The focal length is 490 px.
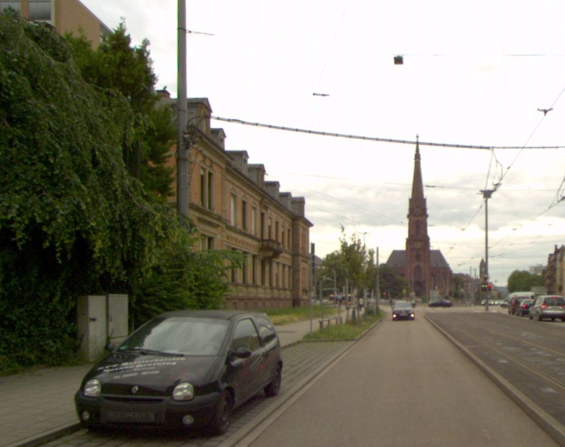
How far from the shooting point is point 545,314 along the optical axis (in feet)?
92.2

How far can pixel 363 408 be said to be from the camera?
7.34 meters

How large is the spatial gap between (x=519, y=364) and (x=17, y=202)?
1003cm

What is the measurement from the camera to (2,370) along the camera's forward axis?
377 inches

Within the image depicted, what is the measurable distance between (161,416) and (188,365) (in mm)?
2000

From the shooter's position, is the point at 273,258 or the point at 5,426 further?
the point at 273,258

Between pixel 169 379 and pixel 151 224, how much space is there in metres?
5.51

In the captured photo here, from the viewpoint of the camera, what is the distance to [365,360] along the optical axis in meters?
13.2

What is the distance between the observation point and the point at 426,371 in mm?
10484

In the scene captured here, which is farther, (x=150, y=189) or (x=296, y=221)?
(x=296, y=221)

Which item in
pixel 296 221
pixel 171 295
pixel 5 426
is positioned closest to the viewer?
pixel 5 426

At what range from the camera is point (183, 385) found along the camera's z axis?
5.65 m

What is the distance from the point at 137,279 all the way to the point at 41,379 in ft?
8.81

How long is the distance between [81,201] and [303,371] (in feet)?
18.3

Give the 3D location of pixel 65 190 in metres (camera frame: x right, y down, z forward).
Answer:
(-3.44, -0.45, 9.72)

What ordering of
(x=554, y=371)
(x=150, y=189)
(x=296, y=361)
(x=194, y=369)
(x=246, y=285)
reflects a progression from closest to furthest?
(x=194, y=369)
(x=554, y=371)
(x=296, y=361)
(x=150, y=189)
(x=246, y=285)

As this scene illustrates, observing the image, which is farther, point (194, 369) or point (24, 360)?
point (24, 360)

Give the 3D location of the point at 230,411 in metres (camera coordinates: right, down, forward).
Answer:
(-0.57, 2.29, 6.08)

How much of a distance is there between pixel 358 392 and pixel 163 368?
3.88 m

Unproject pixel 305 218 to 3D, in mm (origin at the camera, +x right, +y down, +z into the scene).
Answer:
(3445, -508, 59547)

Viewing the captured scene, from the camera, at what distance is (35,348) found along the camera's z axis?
10338mm

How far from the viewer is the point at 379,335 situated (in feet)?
73.5

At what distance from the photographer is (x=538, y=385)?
7.56 m
